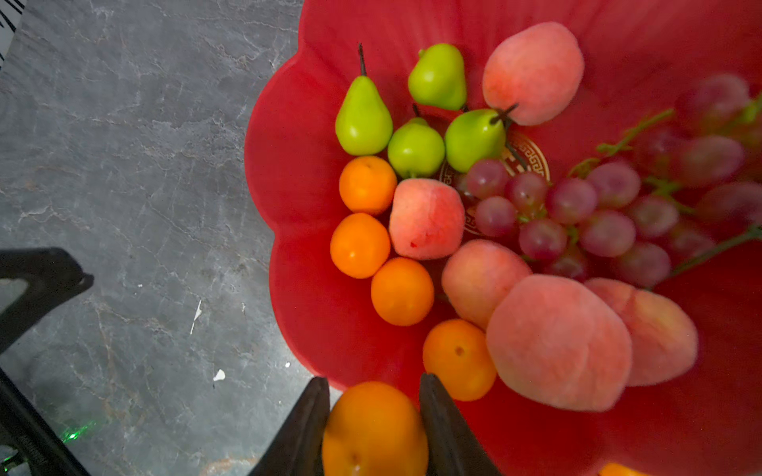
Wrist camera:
Estimate depth: the red scalloped fruit bowl at (297, 197). Reply in plain English.
=> It's 0.147 m away.
What two moves in the plane at right angles to the fingers would put the TCP in line with the red scalloped fruit bowl at (297, 197)? Reply in plain English.
=> Translate 0.040 m left and 0.039 m up.
